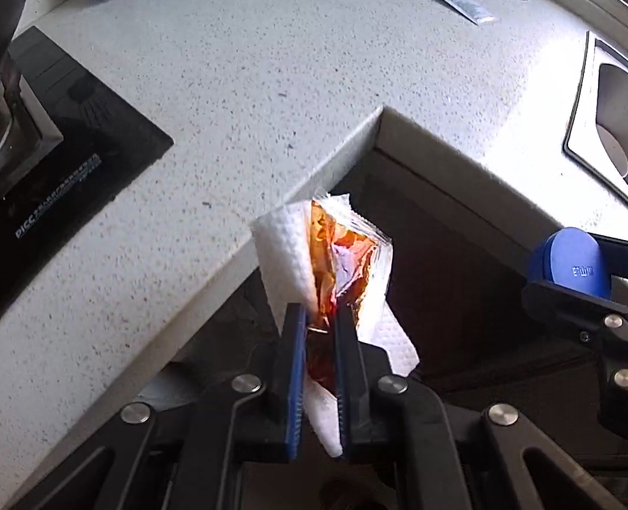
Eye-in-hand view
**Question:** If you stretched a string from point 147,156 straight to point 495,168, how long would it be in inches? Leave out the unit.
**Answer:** 10.3

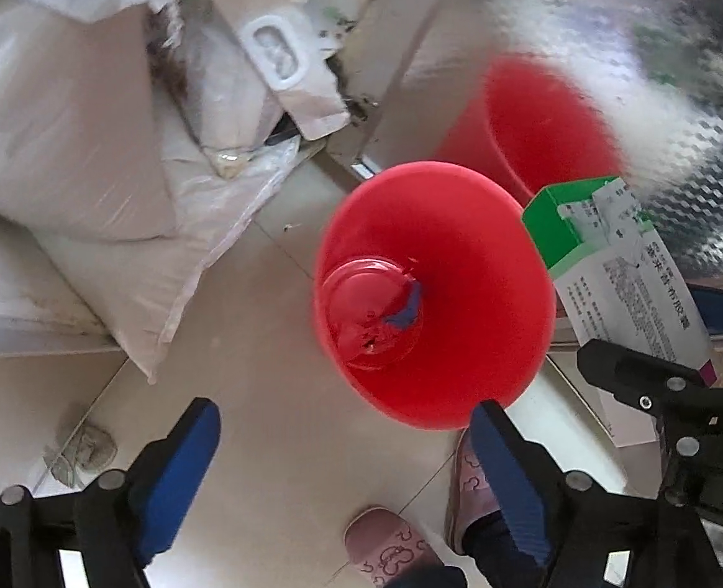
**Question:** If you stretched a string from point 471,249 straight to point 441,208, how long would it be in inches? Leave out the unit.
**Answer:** 2.3

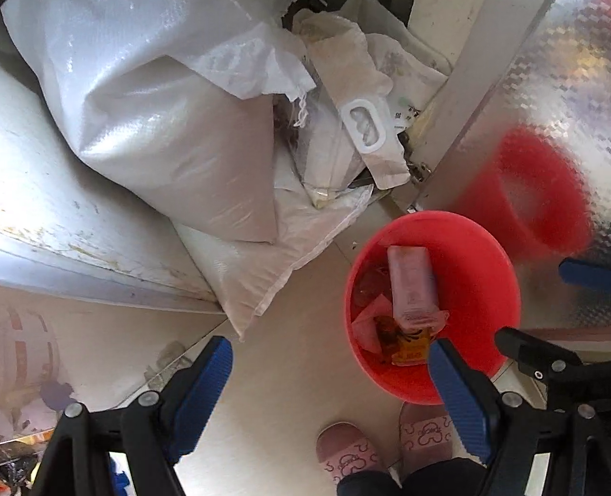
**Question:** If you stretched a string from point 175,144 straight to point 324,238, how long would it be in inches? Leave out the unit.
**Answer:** 10.3

